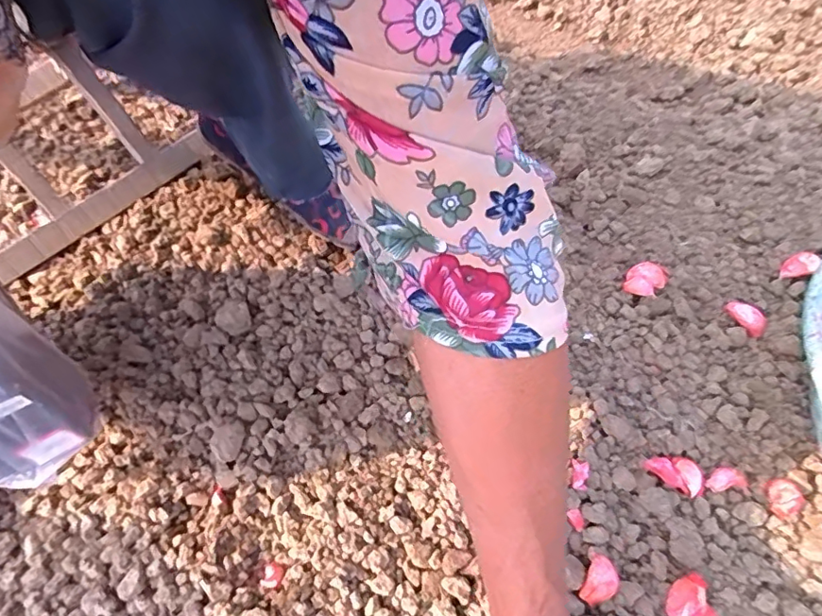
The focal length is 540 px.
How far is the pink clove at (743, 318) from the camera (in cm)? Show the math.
Edge pixels: (728, 302), (762, 334)
Real span ≈ 4.2 cm
Apparent span = sqrt((762 - 728)^2 + (334 - 302)^2) = 47 px
Depth = focal length * real span / apparent span = 540 * 4.2 / 47 = 48.3 cm
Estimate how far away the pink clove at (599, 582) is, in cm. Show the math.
Edge pixels: (608, 558), (591, 606)
Real span ≈ 3.4 cm
Apparent span = sqrt((608 - 591)^2 + (606 - 558)^2) = 51 px
Depth = focal length * real span / apparent span = 540 * 3.4 / 51 = 36.0 cm
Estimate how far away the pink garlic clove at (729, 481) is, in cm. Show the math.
Edge pixels: (705, 484), (746, 479)
Real span ≈ 3.1 cm
Apparent span = sqrt((746 - 705)^2 + (484 - 479)^2) = 41 px
Depth = focal length * real span / apparent span = 540 * 3.1 / 41 = 40.8 cm
